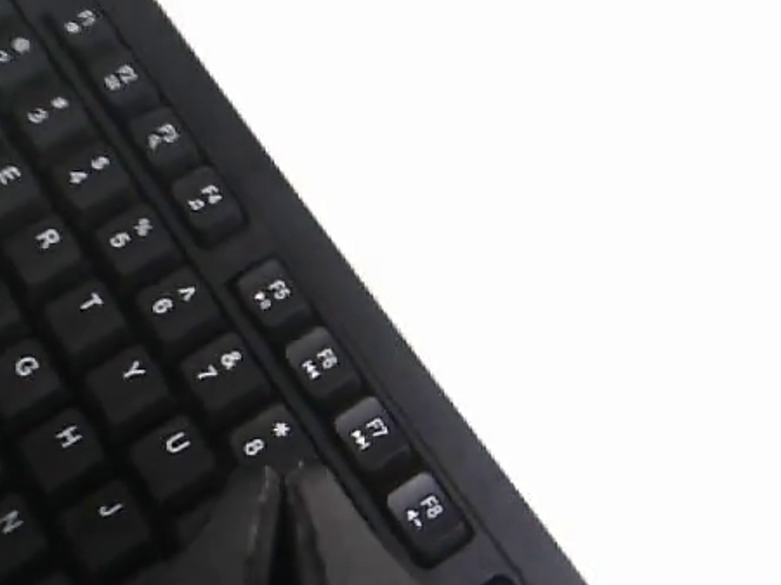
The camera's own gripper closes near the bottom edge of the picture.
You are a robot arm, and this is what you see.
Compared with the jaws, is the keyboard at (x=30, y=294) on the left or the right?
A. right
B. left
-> B
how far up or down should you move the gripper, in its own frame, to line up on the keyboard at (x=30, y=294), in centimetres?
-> 1.3 cm up.
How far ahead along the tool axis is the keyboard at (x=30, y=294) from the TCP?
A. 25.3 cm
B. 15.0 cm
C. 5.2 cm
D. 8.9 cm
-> D
